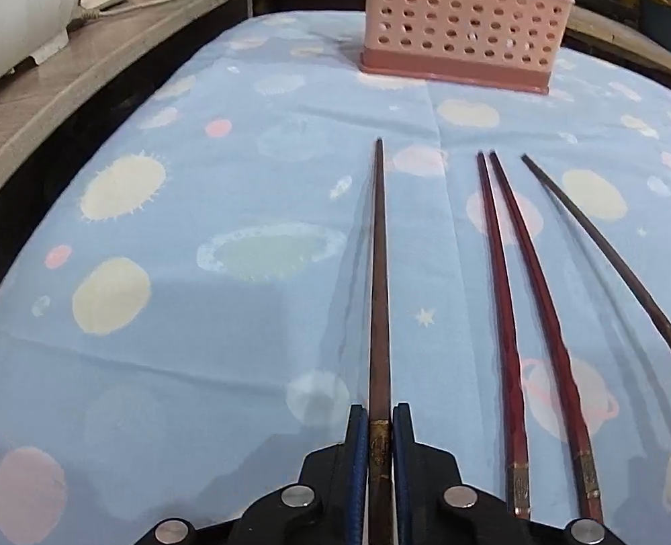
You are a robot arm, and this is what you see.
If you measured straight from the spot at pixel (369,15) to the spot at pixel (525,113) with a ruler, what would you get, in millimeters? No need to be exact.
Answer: 158 mm
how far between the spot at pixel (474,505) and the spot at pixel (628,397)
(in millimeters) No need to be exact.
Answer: 136 mm
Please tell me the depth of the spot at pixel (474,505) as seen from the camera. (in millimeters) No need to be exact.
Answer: 67 mm
